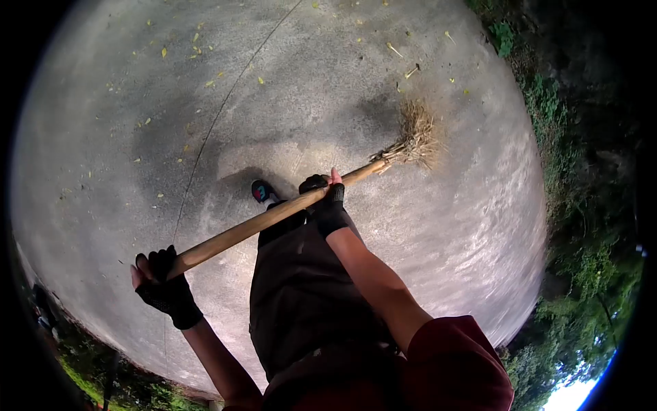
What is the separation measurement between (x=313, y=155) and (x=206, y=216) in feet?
2.335

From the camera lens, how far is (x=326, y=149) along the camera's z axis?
1.140 metres

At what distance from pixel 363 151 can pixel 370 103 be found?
0.955 ft

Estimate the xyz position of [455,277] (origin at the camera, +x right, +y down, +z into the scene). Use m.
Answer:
(1.448, 0.867, 1.989)

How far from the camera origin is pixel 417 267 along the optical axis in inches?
67.74

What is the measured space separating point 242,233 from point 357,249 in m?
0.222

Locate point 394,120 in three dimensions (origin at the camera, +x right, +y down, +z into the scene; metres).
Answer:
(0.396, -0.499, 1.178)

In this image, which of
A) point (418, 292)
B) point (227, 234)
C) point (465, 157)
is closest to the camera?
point (227, 234)

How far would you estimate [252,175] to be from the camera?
3.565ft

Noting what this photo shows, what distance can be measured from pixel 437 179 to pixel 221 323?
6.662ft

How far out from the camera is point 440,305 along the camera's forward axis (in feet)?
7.107

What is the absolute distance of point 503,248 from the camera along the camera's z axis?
2.246 metres

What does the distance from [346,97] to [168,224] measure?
1298 mm

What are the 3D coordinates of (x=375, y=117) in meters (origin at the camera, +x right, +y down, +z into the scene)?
(0.267, -0.491, 1.141)

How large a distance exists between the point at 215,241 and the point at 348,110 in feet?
3.317

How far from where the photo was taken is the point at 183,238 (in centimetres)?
106.6

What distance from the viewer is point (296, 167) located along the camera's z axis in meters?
1.130

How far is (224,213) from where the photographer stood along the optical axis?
110.8 cm

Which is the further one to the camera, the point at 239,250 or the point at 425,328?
the point at 239,250

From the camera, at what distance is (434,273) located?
1833mm

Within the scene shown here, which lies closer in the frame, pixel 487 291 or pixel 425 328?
pixel 425 328

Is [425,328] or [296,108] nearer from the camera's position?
[425,328]

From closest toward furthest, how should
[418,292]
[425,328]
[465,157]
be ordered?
1. [425,328]
2. [465,157]
3. [418,292]
